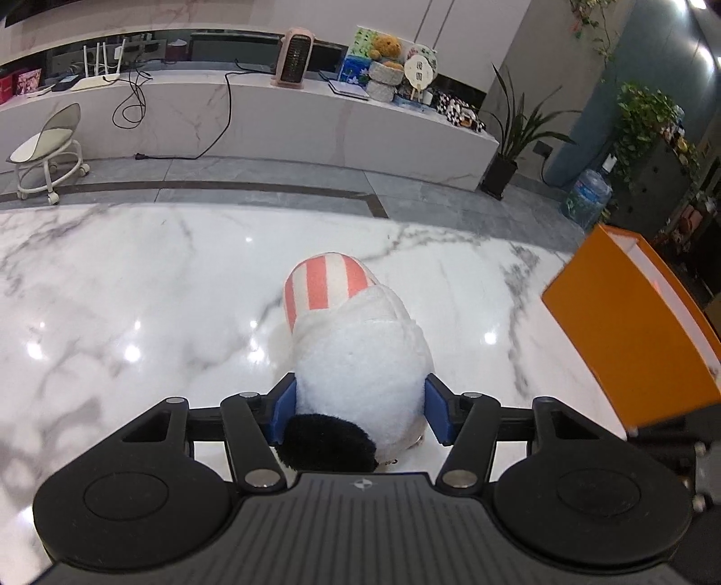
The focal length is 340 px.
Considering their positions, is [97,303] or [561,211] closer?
[97,303]

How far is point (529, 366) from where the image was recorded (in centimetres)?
28.1

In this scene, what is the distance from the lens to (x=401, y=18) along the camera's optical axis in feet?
3.462

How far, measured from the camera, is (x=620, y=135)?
1.646 meters

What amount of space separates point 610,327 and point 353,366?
0.306 metres

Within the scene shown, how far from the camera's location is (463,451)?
71mm

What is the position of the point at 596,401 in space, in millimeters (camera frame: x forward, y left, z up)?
(277, -245, -105)

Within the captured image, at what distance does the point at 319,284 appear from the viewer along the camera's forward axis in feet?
0.512

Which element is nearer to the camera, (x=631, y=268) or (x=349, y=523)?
(x=349, y=523)

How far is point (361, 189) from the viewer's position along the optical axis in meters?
1.245

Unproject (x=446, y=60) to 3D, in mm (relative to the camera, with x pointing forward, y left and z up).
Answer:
(1249, -395, 1130)

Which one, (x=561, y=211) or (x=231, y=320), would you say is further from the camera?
(x=561, y=211)

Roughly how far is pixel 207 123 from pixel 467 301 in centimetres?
115.8

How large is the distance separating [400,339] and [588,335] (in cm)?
29.0

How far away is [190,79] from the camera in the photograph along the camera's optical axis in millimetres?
893

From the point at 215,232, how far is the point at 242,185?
2.910 feet

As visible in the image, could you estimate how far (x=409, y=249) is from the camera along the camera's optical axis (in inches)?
13.56
